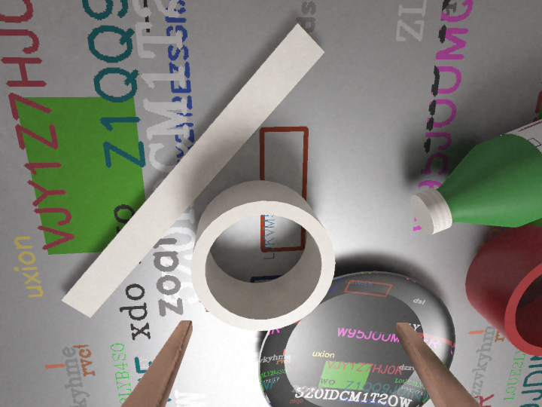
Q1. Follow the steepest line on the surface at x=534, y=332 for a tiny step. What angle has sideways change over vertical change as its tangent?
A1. 0°.

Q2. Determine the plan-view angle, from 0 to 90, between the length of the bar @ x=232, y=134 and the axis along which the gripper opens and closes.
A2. 48°.

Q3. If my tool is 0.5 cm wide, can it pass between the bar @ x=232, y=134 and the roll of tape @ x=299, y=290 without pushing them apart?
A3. Yes.

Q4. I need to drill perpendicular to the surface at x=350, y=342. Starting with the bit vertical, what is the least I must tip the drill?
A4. 0°.

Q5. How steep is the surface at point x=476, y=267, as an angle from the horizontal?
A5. 90°.

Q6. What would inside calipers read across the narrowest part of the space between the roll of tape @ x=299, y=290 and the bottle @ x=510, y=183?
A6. 6.8 cm.

